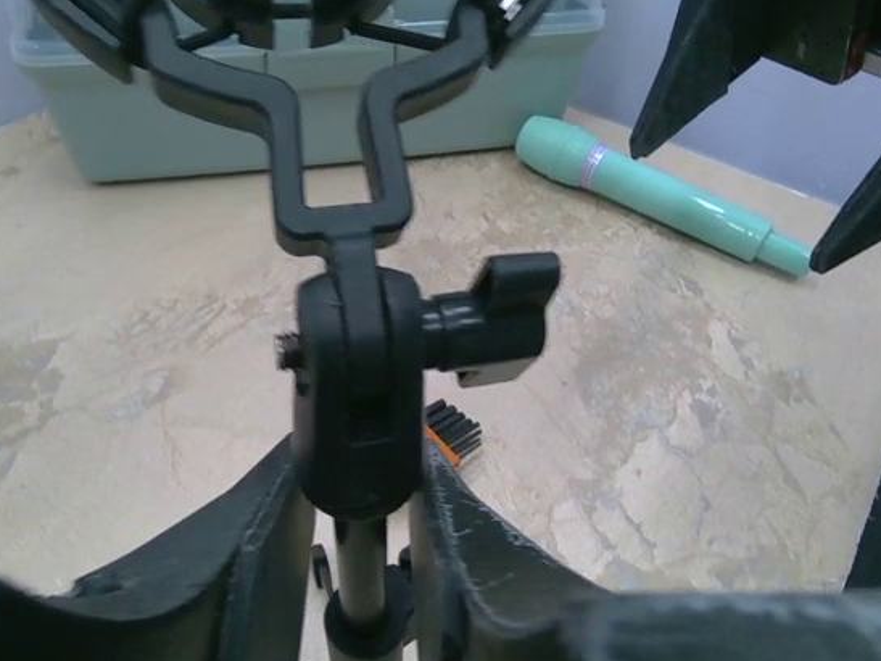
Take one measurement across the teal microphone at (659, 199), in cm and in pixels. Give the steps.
Actual size: about 23.4 cm
Edges: (521, 131), (807, 272)
Apparent size = sqrt((807 - 521)^2 + (272 - 131)^2) = 319 px
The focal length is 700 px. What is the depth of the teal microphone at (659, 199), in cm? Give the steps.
Distance from the camera = focal length * actual size / apparent size = 700 * 23.4 / 319 = 51.3 cm
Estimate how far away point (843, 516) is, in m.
0.365
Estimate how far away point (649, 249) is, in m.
0.514
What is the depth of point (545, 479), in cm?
37.5
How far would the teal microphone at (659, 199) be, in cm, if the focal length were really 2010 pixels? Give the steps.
Distance from the camera = focal length * actual size / apparent size = 2010 * 23.4 / 319 = 147.4 cm
